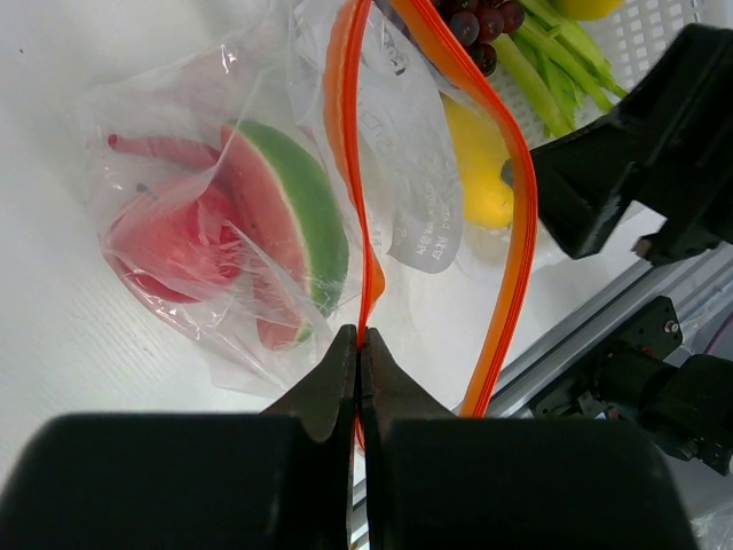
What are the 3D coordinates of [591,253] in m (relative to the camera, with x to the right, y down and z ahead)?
(0.110, -0.013, 0.219)

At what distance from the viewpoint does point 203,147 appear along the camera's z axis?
305mm

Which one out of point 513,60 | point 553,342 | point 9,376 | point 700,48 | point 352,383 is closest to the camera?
point 352,383

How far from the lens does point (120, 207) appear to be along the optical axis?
29.0 centimetres

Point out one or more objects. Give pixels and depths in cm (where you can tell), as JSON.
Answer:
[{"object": "watermelon slice", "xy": [292, 218]}, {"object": "zipper", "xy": [344, 172]}, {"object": "red round fruit", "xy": [160, 246], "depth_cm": 24.8}]

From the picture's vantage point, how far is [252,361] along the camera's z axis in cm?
34.6

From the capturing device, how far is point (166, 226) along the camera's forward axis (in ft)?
0.81

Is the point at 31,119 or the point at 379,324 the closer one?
the point at 31,119

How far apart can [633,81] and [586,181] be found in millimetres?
239

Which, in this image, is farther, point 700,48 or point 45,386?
point 45,386

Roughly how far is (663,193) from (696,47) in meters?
0.06

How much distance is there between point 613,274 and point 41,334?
0.51 meters

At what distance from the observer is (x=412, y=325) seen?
1.306 ft

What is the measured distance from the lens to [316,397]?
0.09 meters

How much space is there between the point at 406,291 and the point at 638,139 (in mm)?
232

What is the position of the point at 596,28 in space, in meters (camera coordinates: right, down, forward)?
(0.193, -0.213, 0.374)

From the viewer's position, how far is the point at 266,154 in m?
0.24

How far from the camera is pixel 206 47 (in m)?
0.30
